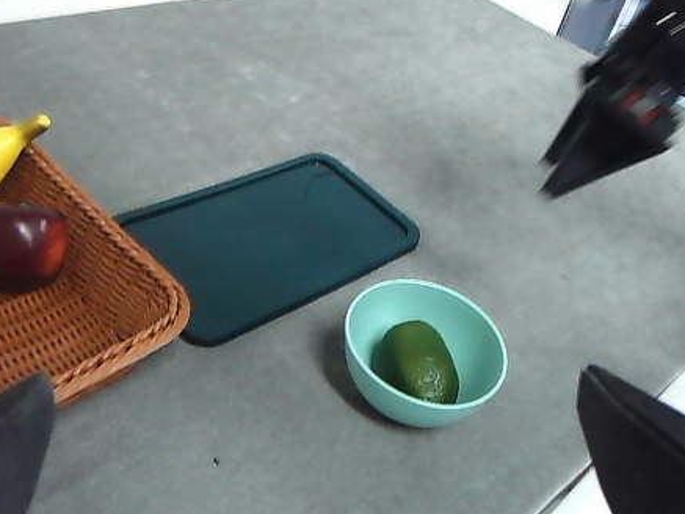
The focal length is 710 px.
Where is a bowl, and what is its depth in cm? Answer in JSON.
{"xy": [475, 329], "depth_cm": 55.1}
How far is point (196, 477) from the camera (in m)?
0.46
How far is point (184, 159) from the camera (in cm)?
72.4
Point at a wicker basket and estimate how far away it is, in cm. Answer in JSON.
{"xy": [105, 314], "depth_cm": 52.7}
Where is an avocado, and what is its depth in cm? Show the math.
Location: (417, 364)
Endpoints: (381, 340), (458, 379)
Size in pixels = √((458 - 381)² + (379 - 340)²) = 86 px
Actual size ≈ 6.3 cm
Depth = focal length · actual size / size in pixels = 710 · 6.3 / 86 = 52.0 cm
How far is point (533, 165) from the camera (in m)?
0.86
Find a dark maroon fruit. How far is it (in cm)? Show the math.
Location: (19, 243)
Endpoints: (14, 294), (26, 205)
Size in pixels = √((26 - 14)² + (294 - 205)²) = 90 px
Actual size ≈ 6.9 cm
Depth = focal length · actual size / size in pixels = 710 · 6.9 / 90 = 54.4 cm
